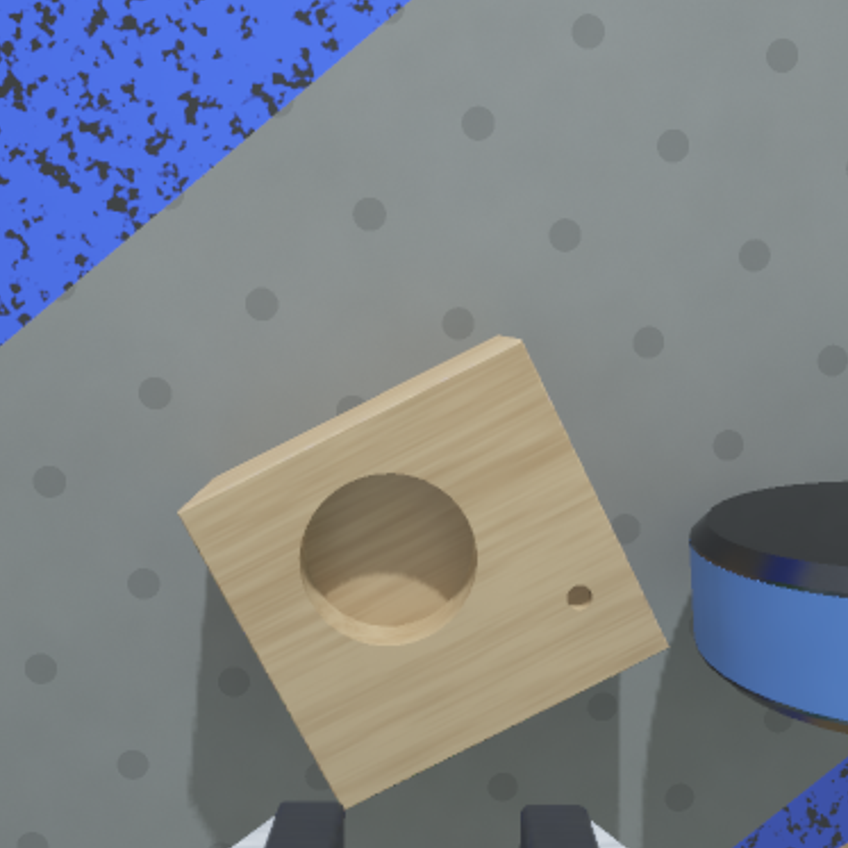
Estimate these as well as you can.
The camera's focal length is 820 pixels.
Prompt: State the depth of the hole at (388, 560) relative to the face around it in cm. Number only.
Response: 1.2

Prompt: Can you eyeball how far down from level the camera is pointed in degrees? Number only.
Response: 82

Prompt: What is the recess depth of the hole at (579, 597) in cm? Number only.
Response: 0.3

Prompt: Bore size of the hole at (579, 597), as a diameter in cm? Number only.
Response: 0.6

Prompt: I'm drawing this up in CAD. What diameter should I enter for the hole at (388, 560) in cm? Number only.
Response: 4.0

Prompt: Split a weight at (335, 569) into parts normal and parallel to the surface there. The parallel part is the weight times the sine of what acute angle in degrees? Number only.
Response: 0

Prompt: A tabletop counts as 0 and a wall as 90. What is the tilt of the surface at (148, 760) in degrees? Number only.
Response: 0

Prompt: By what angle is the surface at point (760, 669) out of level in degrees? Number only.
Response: 64

